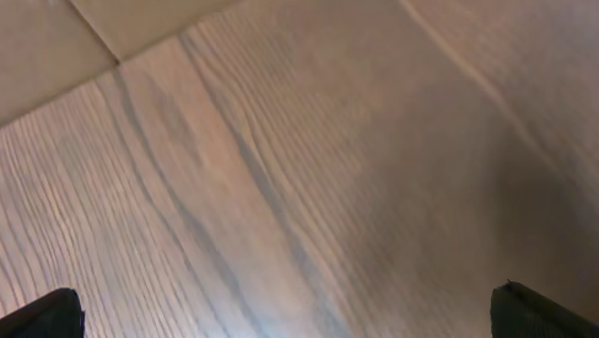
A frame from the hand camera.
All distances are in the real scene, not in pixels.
What's the straight distance from the point at 103,275 over to the point at 513,15? Answer: ~0.396 metres.
Check: the point at 537,111 nearer than 0.15 metres to camera? Answer: No.
The point at 408,7 is how far from the camera? Answer: ~0.353 metres.
The point at 276,178 from the point at 68,156, distance? Answer: ~0.183 metres.
Guess how far the point at 96,207 is from the lens. Answer: ~0.319 metres.
Does the gap between the lens and the point at 103,275 exceed 0.6 metres? Answer: No.
